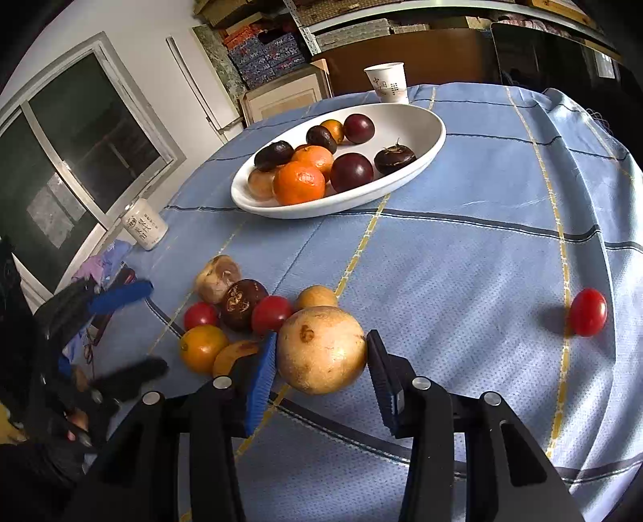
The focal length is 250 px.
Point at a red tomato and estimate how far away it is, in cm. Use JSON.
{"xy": [273, 310], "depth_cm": 14.8}
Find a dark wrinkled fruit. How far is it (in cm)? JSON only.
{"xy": [389, 160], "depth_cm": 19.5}
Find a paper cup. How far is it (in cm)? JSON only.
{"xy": [387, 78], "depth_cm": 31.3}
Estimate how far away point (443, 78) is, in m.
0.765
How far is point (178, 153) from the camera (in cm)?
115.9
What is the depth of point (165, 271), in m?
0.296
